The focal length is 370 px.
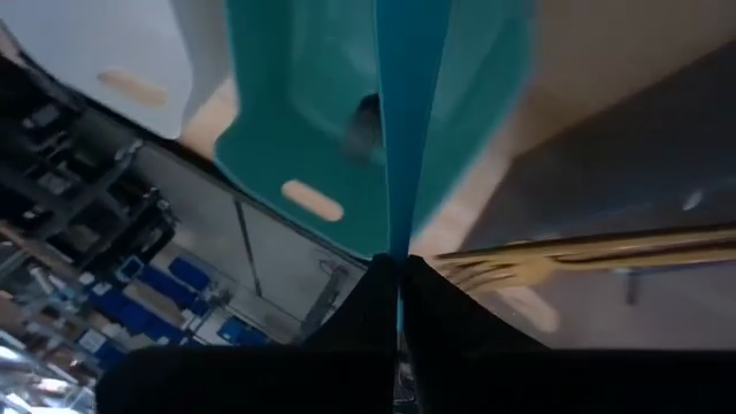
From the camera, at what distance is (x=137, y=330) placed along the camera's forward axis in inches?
152.89

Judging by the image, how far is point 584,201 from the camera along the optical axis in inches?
8.98

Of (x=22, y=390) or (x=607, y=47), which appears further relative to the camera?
(x=22, y=390)

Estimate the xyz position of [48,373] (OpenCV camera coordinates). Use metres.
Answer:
(-2.849, 1.442, 3.263)

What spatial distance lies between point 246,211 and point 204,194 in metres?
0.530

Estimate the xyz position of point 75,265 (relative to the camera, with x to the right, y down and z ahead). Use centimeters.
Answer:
(-263.8, 48.8, 328.6)

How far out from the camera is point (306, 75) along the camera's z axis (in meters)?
0.261

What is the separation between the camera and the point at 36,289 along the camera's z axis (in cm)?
334.2

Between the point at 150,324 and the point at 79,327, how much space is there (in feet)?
2.023

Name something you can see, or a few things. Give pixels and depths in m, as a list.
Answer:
- gold fork (575, 255): 0.161 m

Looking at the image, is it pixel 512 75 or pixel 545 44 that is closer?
pixel 512 75

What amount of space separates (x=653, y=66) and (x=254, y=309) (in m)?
5.136

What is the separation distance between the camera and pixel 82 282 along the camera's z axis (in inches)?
136.19

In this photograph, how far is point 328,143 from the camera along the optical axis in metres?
0.286

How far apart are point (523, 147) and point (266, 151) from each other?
17.6cm

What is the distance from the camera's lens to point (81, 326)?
3.533 meters

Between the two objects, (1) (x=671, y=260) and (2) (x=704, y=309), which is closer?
(1) (x=671, y=260)

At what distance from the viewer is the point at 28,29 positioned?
0.836 feet
